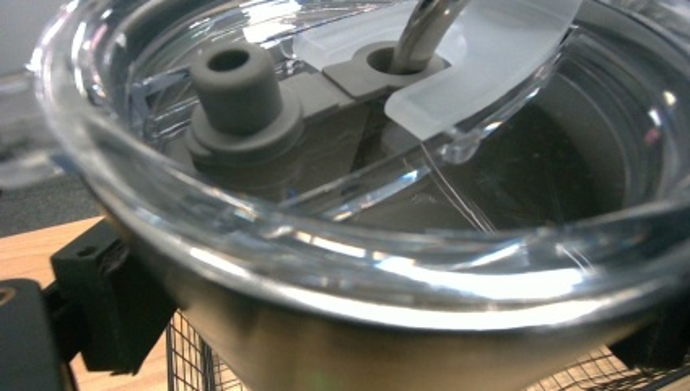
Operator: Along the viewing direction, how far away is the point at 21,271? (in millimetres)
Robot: roughly 299 millimetres
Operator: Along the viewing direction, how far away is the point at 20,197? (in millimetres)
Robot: roughly 1128 millimetres
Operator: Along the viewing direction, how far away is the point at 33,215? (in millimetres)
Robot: roughly 1089 millimetres
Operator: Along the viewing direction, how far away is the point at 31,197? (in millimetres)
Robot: roughly 1132 millimetres
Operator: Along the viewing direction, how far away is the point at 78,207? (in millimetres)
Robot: roughly 1122 millimetres
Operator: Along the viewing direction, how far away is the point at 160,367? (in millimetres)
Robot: roughly 256 millimetres
